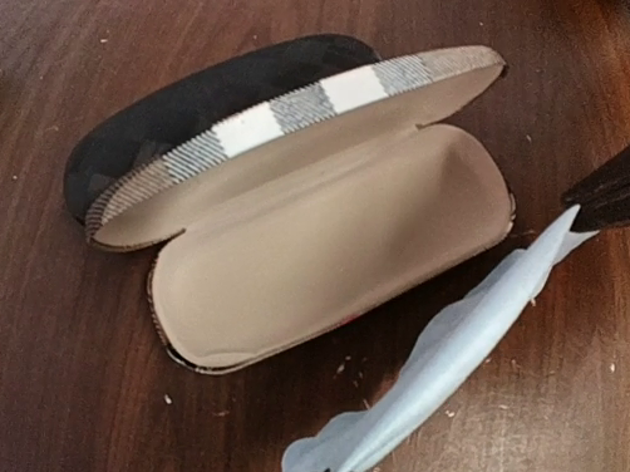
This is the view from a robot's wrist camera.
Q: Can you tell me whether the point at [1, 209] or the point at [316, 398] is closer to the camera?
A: The point at [316, 398]
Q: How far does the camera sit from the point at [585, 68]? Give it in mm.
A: Approximately 223 mm
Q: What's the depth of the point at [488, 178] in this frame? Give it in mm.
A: Approximately 177 mm
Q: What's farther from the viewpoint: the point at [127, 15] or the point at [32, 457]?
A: The point at [127, 15]
